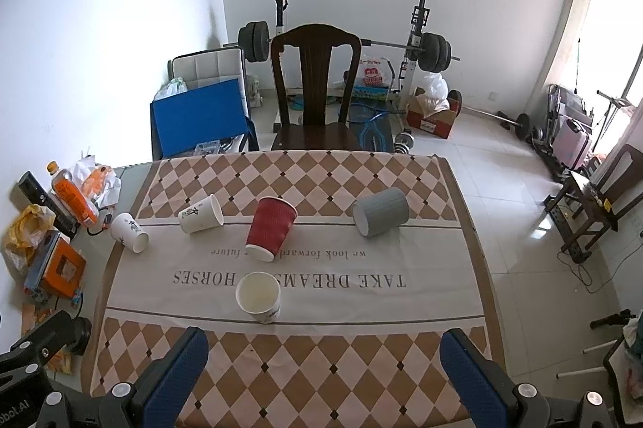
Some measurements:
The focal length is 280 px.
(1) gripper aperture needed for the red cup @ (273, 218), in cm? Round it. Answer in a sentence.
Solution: To grasp the red cup @ (273, 218), the gripper must open about 7 centimetres.
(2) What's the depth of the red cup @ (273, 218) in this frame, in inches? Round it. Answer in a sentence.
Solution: From where the picture was taken, the red cup @ (273, 218) is about 21 inches away.
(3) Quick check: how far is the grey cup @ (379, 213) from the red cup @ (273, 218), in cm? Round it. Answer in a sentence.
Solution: The vector from the grey cup @ (379, 213) to the red cup @ (273, 218) has a length of 21 centimetres.
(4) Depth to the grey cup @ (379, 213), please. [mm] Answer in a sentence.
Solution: From the viewpoint of this photo, the grey cup @ (379, 213) is 556 millimetres away.
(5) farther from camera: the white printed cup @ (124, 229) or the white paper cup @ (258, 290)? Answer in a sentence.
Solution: From the camera's viewpoint, the farther of the white printed cup @ (124, 229) and the white paper cup @ (258, 290) is the white printed cup.
